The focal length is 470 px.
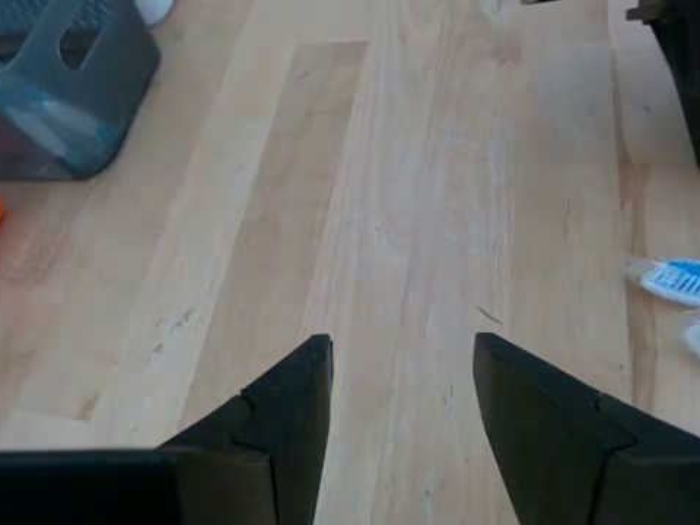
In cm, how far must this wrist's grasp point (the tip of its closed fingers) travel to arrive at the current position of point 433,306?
10.8

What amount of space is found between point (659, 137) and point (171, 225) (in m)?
0.26

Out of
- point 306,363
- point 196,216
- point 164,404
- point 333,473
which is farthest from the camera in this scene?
point 196,216

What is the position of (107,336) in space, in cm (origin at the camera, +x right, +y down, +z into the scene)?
(-12.6, 3.8, 24.5)

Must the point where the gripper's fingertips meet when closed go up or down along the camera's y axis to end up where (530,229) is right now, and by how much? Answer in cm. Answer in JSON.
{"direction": "up", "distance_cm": 3.6}

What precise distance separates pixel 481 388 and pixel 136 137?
0.945ft

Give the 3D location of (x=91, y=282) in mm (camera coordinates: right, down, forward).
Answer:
(-144, 11, 263)

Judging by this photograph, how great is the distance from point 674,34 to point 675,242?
87 millimetres

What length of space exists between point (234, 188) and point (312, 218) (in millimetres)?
54

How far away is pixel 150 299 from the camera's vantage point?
0.25 metres

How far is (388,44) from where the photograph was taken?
0.977ft

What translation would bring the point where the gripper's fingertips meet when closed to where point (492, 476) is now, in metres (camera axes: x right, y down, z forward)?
(0.043, 0.062, 0.069)

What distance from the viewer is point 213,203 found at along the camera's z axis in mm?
269

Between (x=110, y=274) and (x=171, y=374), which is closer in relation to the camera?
(x=171, y=374)

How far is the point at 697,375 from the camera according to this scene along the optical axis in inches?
7.02

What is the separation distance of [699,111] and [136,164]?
11.78 inches

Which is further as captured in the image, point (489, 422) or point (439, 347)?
point (439, 347)

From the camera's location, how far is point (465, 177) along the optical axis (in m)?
0.24

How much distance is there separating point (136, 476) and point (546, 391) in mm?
61

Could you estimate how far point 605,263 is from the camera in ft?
0.68

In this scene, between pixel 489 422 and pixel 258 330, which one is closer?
pixel 489 422

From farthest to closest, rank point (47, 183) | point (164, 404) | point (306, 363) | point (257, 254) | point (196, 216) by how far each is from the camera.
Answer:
point (47, 183) → point (196, 216) → point (257, 254) → point (164, 404) → point (306, 363)

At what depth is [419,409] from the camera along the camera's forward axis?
0.20 metres

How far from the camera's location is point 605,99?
0.24 metres

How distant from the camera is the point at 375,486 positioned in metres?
0.19

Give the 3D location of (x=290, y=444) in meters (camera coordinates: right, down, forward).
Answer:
(-0.009, 0.027, 0.069)

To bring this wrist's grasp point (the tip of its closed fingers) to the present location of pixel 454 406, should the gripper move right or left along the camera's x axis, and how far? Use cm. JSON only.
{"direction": "right", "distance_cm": 3.2}
